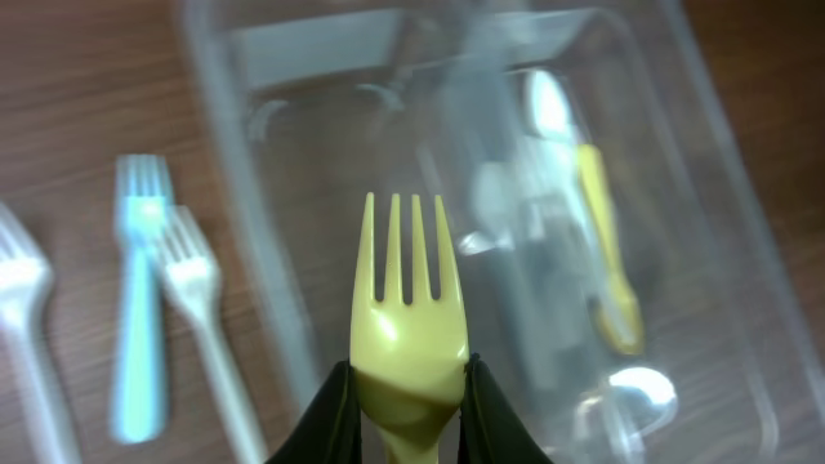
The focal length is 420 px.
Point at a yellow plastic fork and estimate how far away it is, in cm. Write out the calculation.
Pixel: (407, 337)
Endpoints: (351, 328), (465, 328)
Size in the image = 465 − 351 = 114 px
Real size ≈ 2.6 cm
Distance = focal length × real size / size in the image = 420 × 2.6 / 114 = 9.6 cm
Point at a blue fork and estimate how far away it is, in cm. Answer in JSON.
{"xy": [145, 186], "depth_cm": 24.6}
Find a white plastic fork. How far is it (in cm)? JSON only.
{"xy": [27, 277], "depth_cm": 22.3}
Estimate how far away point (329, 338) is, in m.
0.262
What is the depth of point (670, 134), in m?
0.363
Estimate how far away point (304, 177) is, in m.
0.275
